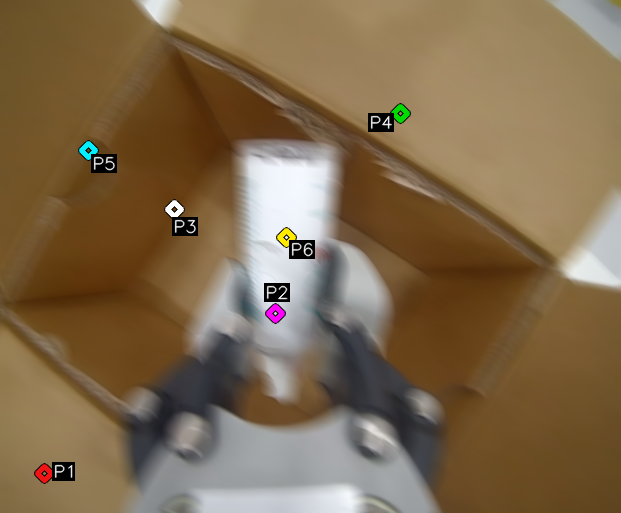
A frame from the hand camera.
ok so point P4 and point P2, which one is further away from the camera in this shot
point P4
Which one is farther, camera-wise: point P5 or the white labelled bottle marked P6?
point P5
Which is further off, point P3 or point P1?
point P3
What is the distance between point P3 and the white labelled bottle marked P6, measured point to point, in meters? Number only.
0.236
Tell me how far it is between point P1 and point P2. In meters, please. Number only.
0.177
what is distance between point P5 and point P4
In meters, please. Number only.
0.205
